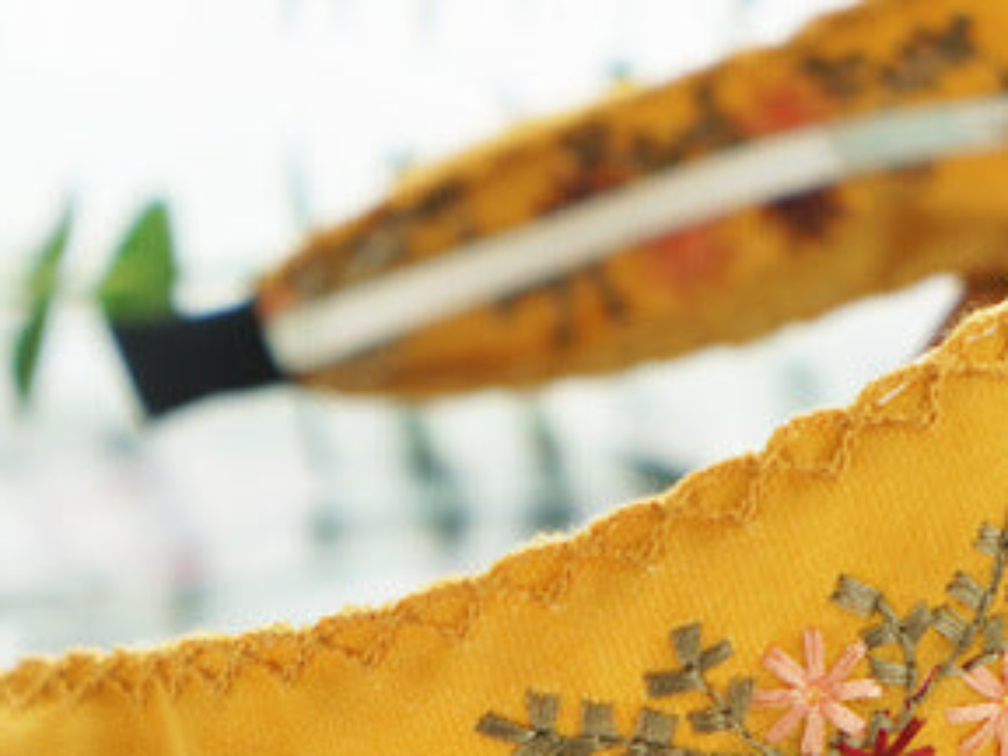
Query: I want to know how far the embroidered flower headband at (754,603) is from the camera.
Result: 15.8 inches.
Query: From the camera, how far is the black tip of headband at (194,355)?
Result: 22.4 inches.
